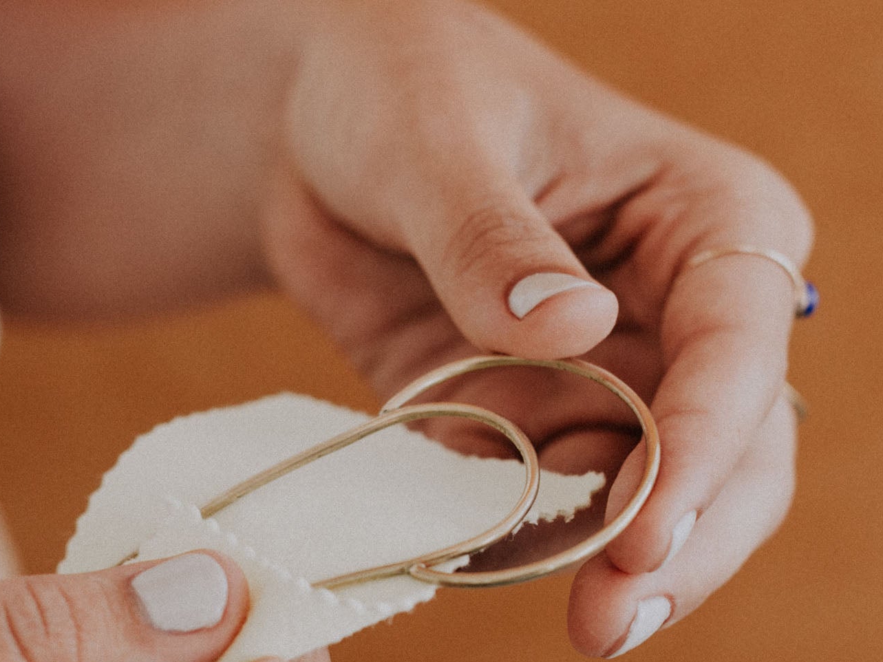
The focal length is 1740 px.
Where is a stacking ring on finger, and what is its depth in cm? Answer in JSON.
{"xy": [776, 257], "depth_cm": 26.0}
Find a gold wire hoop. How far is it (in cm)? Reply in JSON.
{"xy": [377, 426], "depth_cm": 23.5}
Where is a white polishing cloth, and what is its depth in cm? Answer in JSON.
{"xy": [272, 544], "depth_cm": 22.5}
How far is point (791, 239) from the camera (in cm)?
26.8
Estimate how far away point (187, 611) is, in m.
0.206
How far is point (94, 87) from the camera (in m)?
0.328
